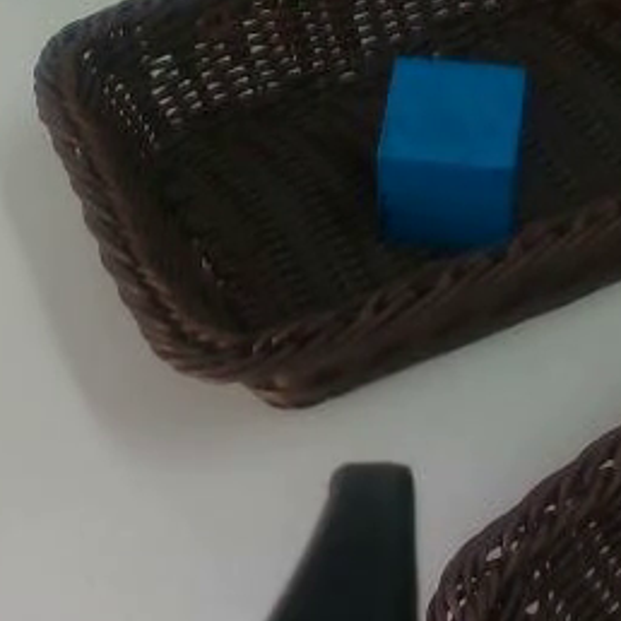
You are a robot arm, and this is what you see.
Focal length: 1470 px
Determine whether the blue cube is narrower than 2 centimeters. Answer: No.
Guess the length of the blue cube. Answer: 6.9 centimeters.
Estimate depth: the blue cube. Answer: 51.9 centimeters.
